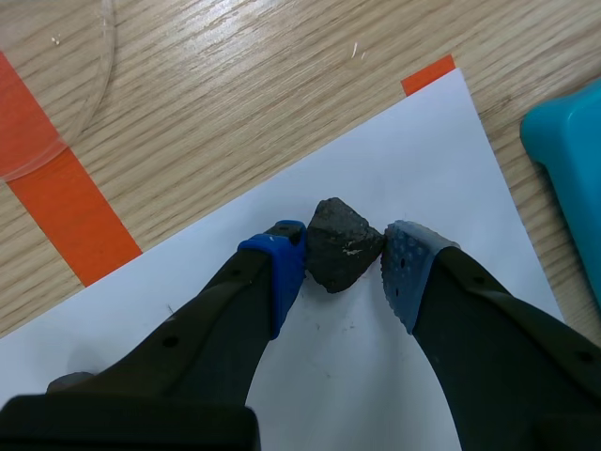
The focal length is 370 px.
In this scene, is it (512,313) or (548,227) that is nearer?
(512,313)

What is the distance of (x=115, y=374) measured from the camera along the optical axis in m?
0.068

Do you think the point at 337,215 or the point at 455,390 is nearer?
the point at 455,390

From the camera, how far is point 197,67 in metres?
0.108

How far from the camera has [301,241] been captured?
12.6 centimetres

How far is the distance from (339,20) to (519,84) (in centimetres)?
6.6

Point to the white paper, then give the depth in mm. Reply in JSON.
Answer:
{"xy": [432, 149], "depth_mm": 123}

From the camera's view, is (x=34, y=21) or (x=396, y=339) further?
(x=396, y=339)

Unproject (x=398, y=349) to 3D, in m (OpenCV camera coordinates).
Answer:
(0.034, 0.042, 0.132)

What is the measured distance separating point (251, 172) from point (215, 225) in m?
0.020

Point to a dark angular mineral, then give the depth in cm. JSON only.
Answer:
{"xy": [340, 238], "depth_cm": 12.3}

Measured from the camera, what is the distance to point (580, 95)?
0.117m

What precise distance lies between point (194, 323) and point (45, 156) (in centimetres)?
6.9

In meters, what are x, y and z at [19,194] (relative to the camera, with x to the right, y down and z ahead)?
(-0.081, -0.011, 0.104)

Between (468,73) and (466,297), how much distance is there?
7.6 cm

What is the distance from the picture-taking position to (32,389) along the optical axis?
11.2cm

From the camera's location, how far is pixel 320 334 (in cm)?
12.6

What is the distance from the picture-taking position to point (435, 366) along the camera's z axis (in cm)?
11.5

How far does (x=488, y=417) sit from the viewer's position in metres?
0.089
